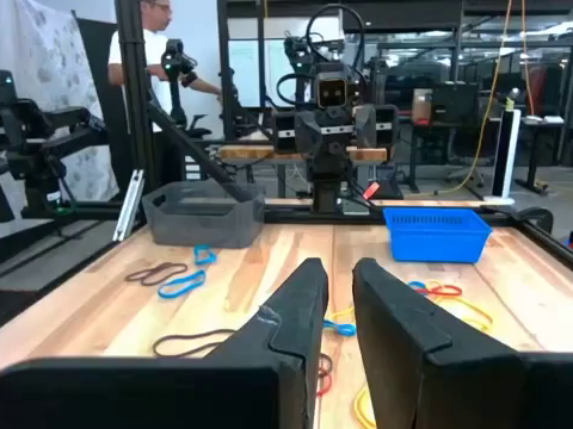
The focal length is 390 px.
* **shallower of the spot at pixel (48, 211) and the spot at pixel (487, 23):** the spot at pixel (48, 211)
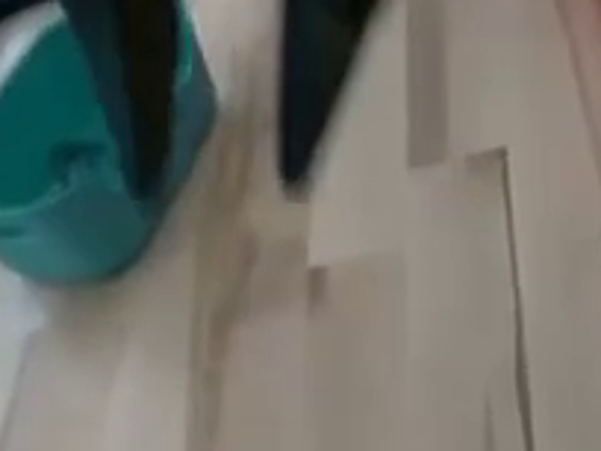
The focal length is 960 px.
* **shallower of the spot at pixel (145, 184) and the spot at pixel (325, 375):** the spot at pixel (145, 184)
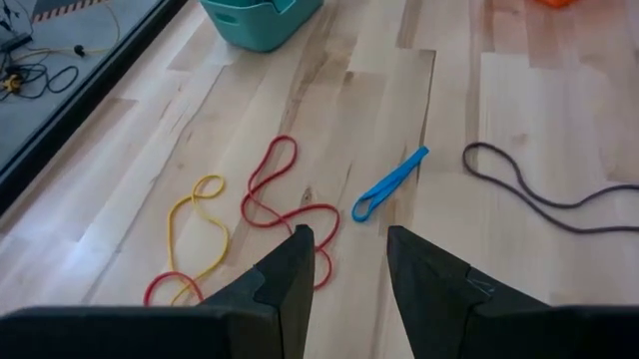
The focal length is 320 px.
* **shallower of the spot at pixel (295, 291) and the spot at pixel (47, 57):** the spot at pixel (295, 291)
